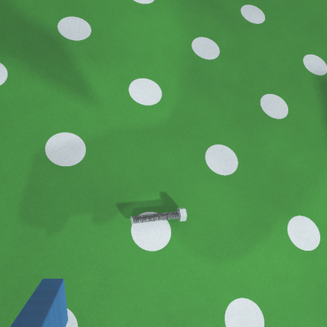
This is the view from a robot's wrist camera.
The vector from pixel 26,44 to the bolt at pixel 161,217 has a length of 3.8 in.
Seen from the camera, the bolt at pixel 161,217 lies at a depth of 5.7 in.
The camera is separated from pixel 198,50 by 7.7 in.
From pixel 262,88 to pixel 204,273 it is 4.0 in.
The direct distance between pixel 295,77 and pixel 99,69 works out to 4.1 in.
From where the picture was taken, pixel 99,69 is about 6.9 in away.
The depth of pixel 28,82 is 6.4 in.
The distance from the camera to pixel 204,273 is 5.5 in.
